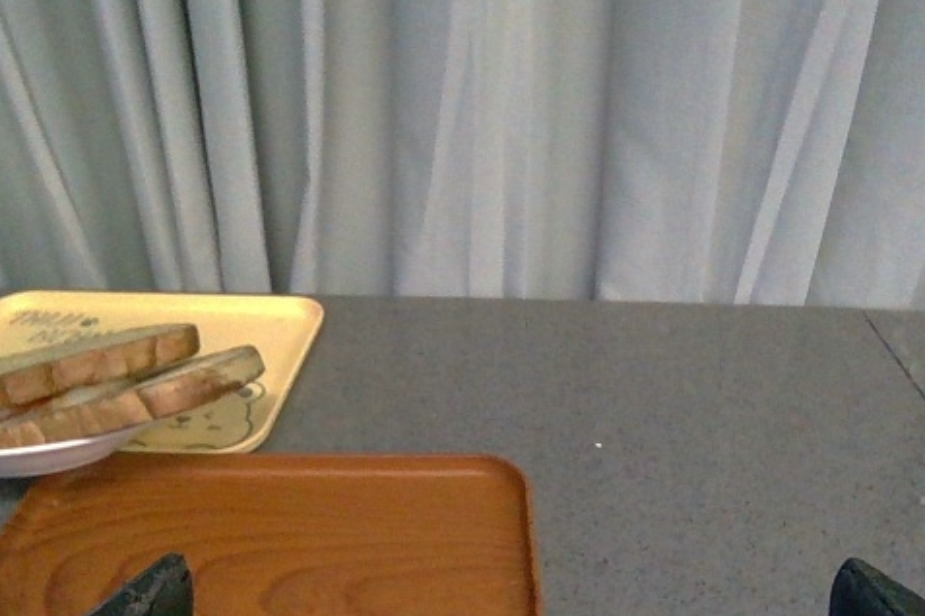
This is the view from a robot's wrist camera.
> Fingertips to the bread seen at 31,376, what's the distance?
[a] 17 inches
[b] 8 inches
[c] 4 inches
[d] 33 inches
[a] 17 inches
